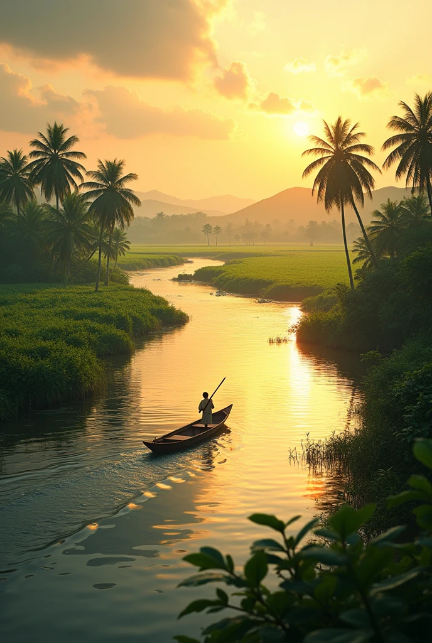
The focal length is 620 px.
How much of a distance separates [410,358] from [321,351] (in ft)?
51.8

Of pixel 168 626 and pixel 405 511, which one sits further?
pixel 405 511

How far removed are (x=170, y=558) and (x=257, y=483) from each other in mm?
4723

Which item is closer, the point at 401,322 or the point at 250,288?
the point at 401,322

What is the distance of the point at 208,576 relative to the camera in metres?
2.71

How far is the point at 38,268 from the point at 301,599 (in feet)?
247

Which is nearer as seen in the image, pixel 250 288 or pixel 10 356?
pixel 10 356

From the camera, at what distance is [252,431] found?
22016 millimetres

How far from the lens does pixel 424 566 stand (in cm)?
259

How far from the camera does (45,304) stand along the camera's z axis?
151ft

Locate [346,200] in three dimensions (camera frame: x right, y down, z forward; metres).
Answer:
(9.73, -9.02, 46.00)

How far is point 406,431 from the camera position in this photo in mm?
14602

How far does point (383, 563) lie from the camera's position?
7.81 ft

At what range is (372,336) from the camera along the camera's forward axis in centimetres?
3819

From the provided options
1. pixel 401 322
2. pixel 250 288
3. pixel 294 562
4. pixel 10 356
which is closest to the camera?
pixel 294 562

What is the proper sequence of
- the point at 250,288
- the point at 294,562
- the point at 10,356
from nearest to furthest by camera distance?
the point at 294,562 < the point at 10,356 < the point at 250,288

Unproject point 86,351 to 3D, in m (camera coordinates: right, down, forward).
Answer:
(-6.27, 1.47, 29.81)

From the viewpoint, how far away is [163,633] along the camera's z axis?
10055 mm

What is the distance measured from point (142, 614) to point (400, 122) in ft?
129

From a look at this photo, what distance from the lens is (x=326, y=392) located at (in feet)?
92.7

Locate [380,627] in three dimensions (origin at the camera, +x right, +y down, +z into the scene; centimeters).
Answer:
(61, 114, 229)

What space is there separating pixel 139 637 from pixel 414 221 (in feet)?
152

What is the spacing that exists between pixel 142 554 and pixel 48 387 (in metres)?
13.8
